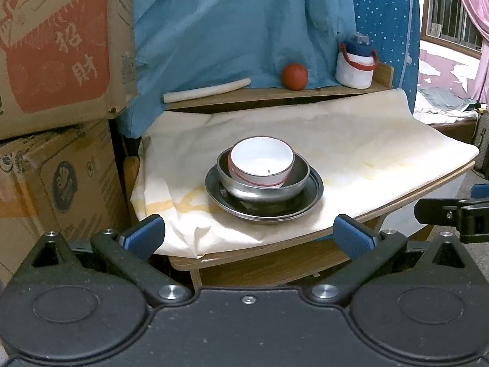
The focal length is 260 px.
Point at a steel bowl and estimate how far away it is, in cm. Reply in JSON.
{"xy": [266, 191], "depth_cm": 34.3}
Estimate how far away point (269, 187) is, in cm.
34.9
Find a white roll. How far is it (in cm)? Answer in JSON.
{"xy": [208, 90], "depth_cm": 62.4}
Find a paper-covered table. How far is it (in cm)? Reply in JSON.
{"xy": [368, 158], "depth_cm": 51.4}
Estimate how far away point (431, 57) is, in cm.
214.1
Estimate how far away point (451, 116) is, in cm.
163.8
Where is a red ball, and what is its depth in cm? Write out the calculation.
Position in the image: (294, 76)
Edges: (281, 76), (308, 76)
Size in pixels = 308 - 281 = 27 px
Real size ≈ 7.3 cm
Distance from the camera = focal length × real size / size in pixels = 260 × 7.3 / 27 = 70.3 cm
